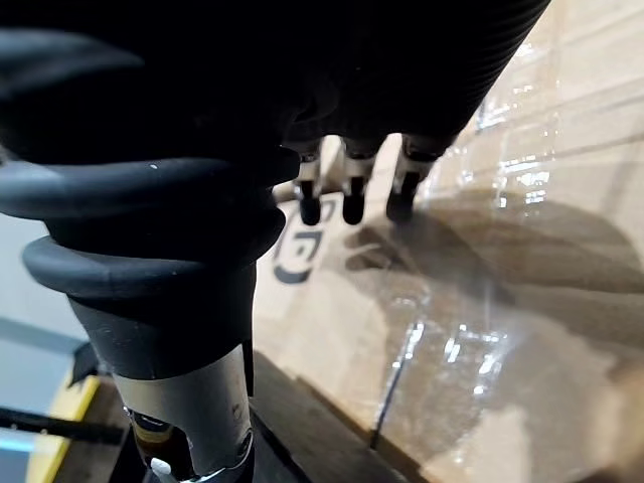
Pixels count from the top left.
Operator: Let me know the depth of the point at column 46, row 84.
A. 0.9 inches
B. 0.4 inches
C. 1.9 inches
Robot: C. 1.9 inches
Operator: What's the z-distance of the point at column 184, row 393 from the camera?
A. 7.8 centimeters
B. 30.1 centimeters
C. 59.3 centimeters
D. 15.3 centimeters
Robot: A. 7.8 centimeters
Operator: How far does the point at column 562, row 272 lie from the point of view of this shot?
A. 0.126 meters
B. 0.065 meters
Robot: A. 0.126 meters
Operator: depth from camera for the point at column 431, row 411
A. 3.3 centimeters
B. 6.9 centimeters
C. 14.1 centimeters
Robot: C. 14.1 centimeters
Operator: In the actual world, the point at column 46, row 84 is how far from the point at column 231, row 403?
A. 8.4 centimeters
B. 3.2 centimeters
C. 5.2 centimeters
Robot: A. 8.4 centimeters
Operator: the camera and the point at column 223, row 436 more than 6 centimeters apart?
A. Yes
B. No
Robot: A. Yes
